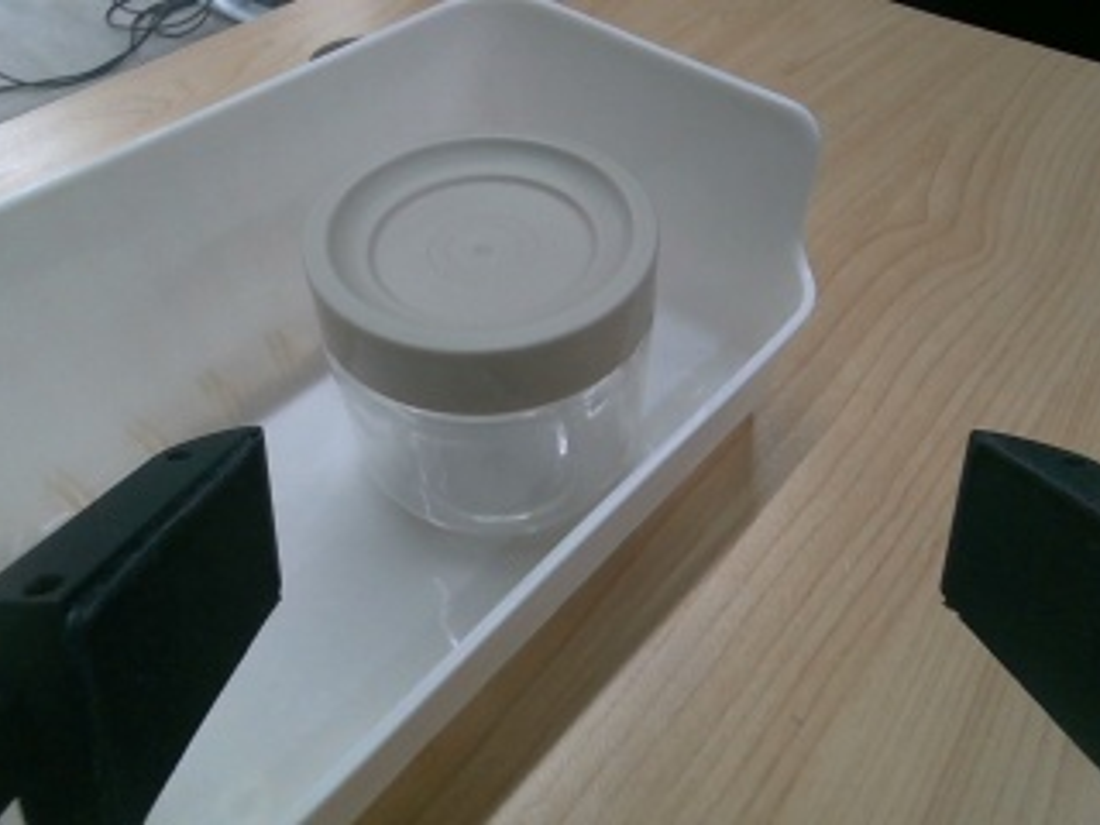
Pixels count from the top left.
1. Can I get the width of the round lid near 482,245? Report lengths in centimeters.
7.1
